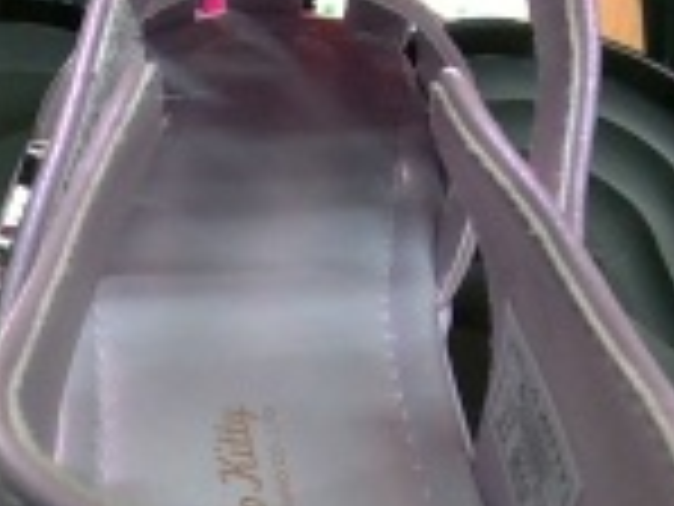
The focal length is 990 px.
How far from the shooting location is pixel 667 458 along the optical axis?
7.6 centimetres

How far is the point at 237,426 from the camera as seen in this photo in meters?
0.12

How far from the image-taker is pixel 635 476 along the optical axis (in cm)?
8.0

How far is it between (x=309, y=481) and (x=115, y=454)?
22mm

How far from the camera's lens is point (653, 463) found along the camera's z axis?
7.8 centimetres

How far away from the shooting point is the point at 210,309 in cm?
13.3

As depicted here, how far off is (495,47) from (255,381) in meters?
0.22

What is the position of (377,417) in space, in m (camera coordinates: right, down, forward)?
(0.004, 0.020, 0.118)

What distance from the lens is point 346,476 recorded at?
109mm

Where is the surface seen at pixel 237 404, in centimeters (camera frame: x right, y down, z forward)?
(-1.2, 1.8, 11.8)

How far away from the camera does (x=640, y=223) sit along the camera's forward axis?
28.3cm

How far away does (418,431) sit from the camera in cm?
11.7
